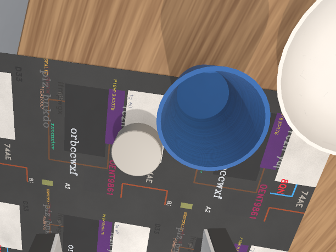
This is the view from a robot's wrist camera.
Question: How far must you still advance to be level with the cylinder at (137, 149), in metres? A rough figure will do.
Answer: 0.15 m

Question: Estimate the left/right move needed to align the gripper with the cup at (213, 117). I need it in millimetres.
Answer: Right by 76 mm

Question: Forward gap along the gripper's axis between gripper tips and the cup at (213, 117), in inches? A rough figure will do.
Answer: 6 in

